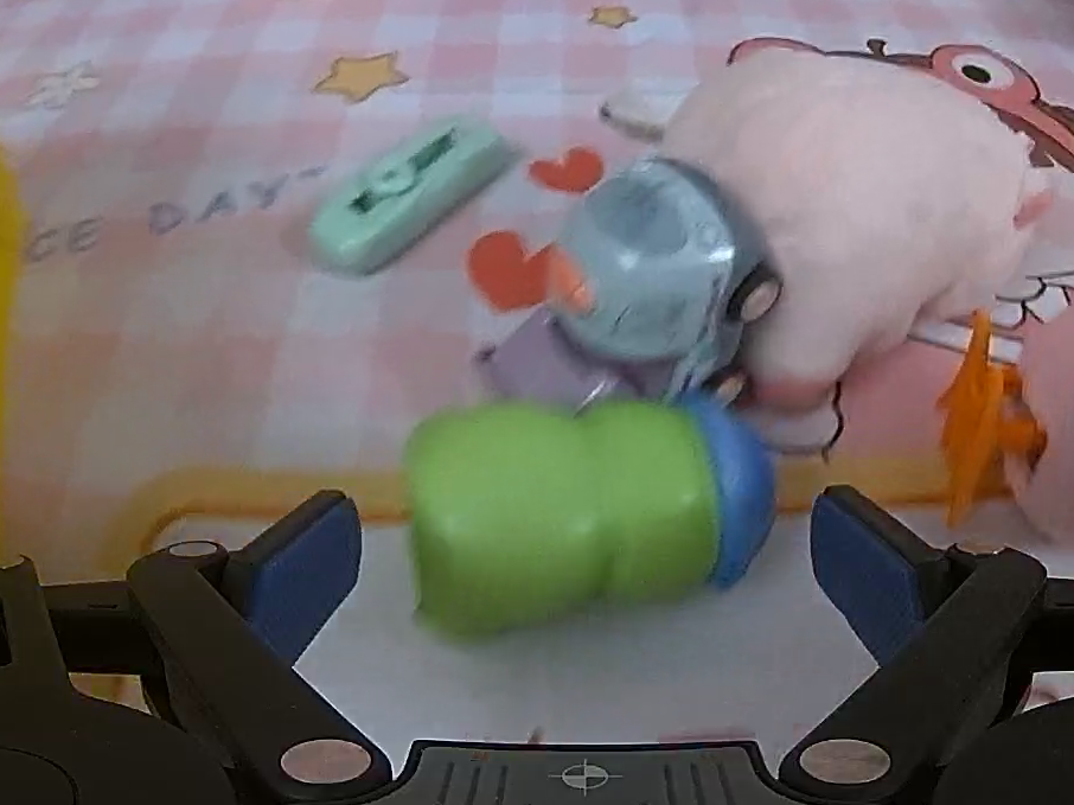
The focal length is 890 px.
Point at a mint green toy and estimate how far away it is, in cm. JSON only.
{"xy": [408, 196], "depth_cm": 26.4}
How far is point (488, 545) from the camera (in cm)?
16.2
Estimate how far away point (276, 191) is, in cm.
28.8
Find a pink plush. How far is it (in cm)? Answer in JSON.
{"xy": [858, 208], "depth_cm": 19.7}
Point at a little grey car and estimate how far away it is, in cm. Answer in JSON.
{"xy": [657, 279], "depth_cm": 18.3}
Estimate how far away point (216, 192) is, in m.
0.29
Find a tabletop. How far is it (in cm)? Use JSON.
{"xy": [704, 6], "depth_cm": 38.9}
